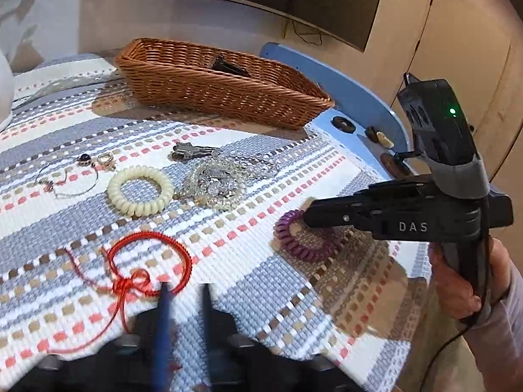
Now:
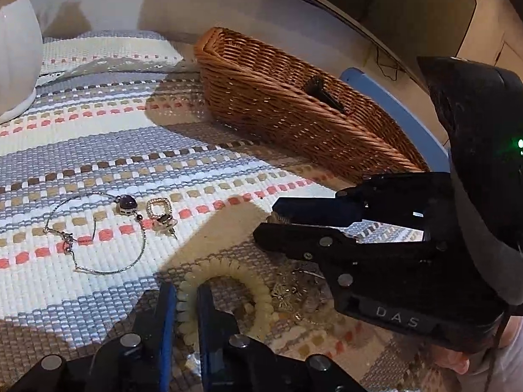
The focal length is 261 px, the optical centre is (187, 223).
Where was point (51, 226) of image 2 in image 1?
[38, 181]
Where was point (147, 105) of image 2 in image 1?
[93, 106]
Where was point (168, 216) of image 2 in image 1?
[111, 161]
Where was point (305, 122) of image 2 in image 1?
[204, 87]
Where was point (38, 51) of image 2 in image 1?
[11, 82]
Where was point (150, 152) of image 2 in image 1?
[98, 131]
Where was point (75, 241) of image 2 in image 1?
[54, 184]
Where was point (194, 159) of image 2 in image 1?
[127, 130]
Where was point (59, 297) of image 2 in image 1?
[47, 214]
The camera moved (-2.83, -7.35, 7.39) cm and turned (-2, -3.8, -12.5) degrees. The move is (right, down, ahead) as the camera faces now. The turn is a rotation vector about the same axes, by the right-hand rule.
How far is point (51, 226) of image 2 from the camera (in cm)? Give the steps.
Match in image 1: (38, 181)
Lens distortion: too large to triangulate
Estimated depth ~ 13.6 cm
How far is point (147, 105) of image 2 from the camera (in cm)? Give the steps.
Match in image 1: (93, 106)
Lens distortion: too large to triangulate
Estimated depth ~ 22.8 cm
